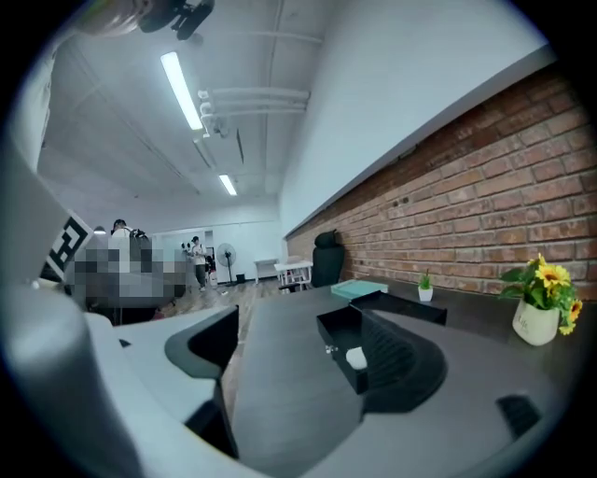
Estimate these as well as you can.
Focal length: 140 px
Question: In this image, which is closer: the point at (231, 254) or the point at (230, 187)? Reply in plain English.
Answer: Between the point at (231, 254) and the point at (230, 187), the one that comes first in depth is the point at (230, 187).

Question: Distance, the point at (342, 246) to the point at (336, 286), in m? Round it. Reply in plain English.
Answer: The Euclidean distance from the point at (342, 246) to the point at (336, 286) measures 0.5 meters.

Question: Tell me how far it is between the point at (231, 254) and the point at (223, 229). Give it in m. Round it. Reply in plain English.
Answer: Measured in 3D, the distance from the point at (231, 254) to the point at (223, 229) is 1.0 meters.

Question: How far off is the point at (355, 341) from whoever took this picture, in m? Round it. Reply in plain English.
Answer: The depth of the point at (355, 341) is 0.3 meters.

